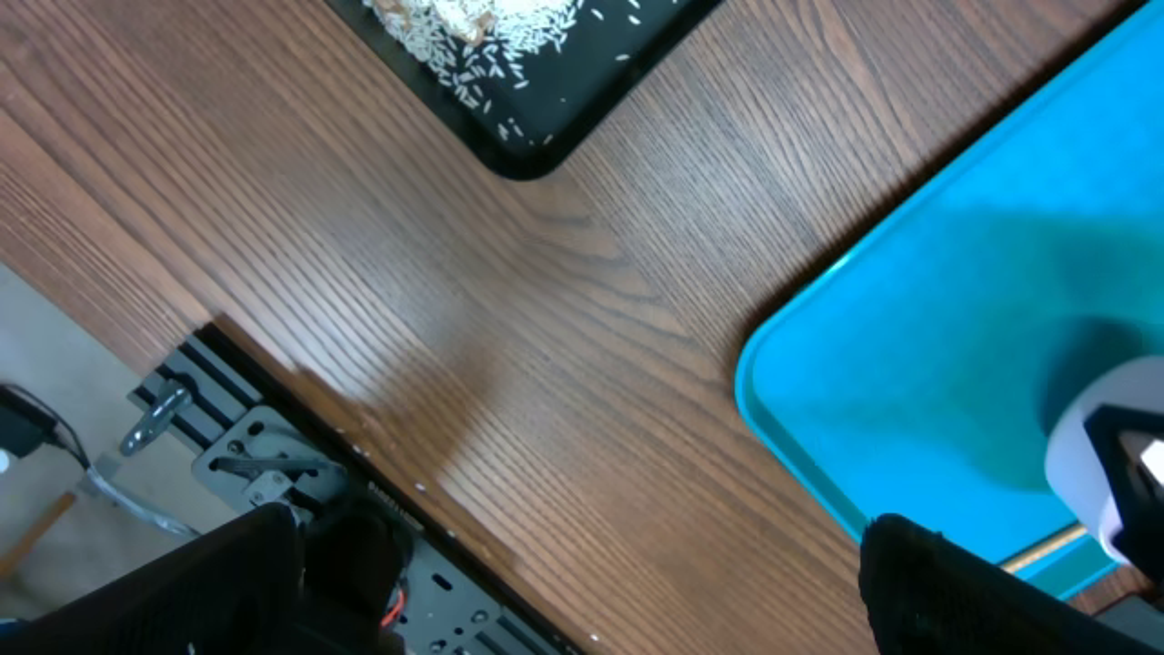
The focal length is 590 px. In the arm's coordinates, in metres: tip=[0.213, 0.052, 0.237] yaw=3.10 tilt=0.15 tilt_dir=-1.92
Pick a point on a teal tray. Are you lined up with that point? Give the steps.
Teal tray: at (915, 370)
Going straight down, the gripper lands at: (564, 250)
Error right in the image: about 0.215 m
Error up in the image: about -0.072 m
Image right, in the arm's axes = (cos(yaw), sin(yaw)) = (cos(3.10), sin(3.10)) = (-0.999, 0.042)
Image up, in the arm's axes = (-sin(yaw), cos(yaw)) = (-0.042, -0.999)
Move = error right * image right + error up * image up = 0.215 * (-0.999, 0.042) + (-0.072) * (-0.042, -0.999) = (-0.212, 0.081) m
Goal = tip + move = (0.213, 0.052) + (-0.212, 0.081) = (0.001, 0.133) m
Length of the move = sqrt((-0.212)^2 + 0.081^2) = 0.227 m
Lined up (within 0.02 m)? 0.227 >= 0.02, so no
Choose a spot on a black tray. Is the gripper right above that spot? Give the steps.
Black tray: at (579, 80)
Going straight down, the gripper lands at: (564, 250)
Error right in the image: about 0.007 m
Error up in the image: about 0.089 m
Image right, in the arm's axes = (cos(yaw), sin(yaw)) = (cos(3.10), sin(3.10)) = (-0.999, 0.042)
Image up, in the arm's axes = (-sin(yaw), cos(yaw)) = (-0.042, -0.999)
Move = error right * image right + error up * image up = 0.007 * (-0.999, 0.042) + 0.089 * (-0.042, -0.999) = (-0.011, -0.089) m
Goal = tip + move = (0.213, 0.052) + (-0.011, -0.089) = (0.202, -0.037) m
Length of the move = sqrt((-0.011)^2 + (-0.089)^2) = 0.090 m
Lined up (within 0.02 m)? 0.090 >= 0.02, so no
